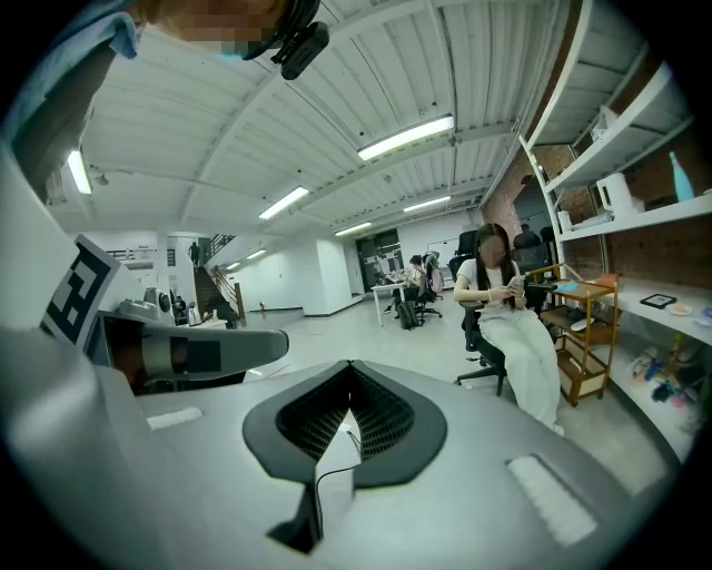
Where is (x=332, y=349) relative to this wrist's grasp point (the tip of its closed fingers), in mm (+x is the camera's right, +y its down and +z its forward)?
(-315, 918, 2173)

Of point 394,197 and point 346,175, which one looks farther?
point 394,197

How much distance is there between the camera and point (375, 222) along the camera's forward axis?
4828mm

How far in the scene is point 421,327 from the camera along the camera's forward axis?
244.2cm

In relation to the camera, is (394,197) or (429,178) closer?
(429,178)

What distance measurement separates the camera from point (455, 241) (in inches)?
171.38

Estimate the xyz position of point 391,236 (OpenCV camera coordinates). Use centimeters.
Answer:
(109.2, -132.5, 494.5)

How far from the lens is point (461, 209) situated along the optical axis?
4.21m

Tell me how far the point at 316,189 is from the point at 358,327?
274.5 centimetres

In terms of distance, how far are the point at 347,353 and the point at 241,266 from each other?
5.79m

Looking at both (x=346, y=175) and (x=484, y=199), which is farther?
(x=484, y=199)

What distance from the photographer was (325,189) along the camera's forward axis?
113.73 inches

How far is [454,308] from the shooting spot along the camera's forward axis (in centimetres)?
301.1

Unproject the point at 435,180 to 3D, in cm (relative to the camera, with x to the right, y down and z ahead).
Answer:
(177.6, -219.2, 320.0)

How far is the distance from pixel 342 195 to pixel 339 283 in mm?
2577

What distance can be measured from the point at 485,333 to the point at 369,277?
14.424ft

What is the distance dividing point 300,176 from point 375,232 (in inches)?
117.63

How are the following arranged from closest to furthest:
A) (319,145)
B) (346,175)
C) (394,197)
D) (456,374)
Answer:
(456,374)
(319,145)
(346,175)
(394,197)

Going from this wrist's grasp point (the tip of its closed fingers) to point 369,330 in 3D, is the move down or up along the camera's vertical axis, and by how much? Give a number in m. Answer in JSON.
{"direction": "down", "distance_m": 0.810}

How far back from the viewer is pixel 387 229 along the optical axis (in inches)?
194.75

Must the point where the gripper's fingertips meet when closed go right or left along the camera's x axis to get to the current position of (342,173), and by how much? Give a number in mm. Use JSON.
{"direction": "left", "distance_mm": 210}

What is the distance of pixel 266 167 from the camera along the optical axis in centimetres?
203.2

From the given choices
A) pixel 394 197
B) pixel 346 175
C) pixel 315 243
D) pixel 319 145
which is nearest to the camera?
pixel 319 145

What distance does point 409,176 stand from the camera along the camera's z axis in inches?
116.99

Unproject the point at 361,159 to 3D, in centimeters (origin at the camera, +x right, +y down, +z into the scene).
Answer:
(9.6, -188.2, 230.8)

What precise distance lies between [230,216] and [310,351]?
328.3 cm

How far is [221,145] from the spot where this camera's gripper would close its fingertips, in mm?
2281
